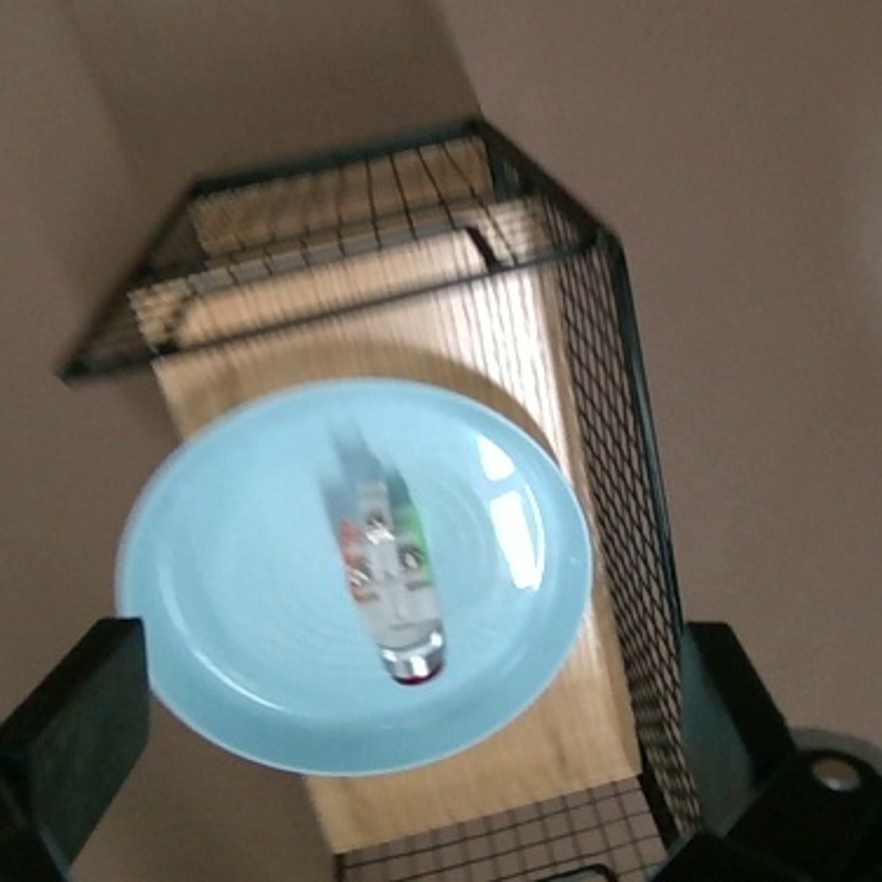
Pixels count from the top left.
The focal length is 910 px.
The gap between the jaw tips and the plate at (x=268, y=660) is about 24.6 cm.
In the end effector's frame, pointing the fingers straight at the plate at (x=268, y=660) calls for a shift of 7.6 cm left and 9.7 cm down.
